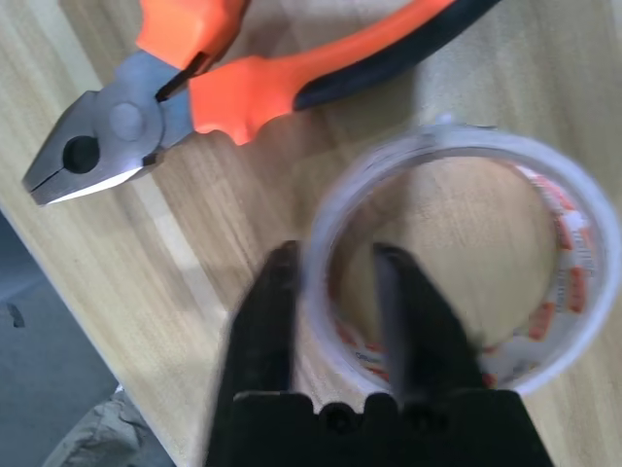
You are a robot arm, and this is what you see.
I'm trying to tell which is farther from the camera, pixel (361, 47) or pixel (570, 347).
Pixel (570, 347).
From the camera, how far is pixel (593, 371)?
Around 0.133 m.
What's the additional depth of pixel (310, 337) compared with pixel (588, 65)?
Around 0.032 m.
Figure out the depth difference between pixel (343, 392) and the closer pixel (346, 142)
Around 0.028 m.
How much is the distance from pixel (361, 47) to pixel (310, 337)?
Around 0.093 m.
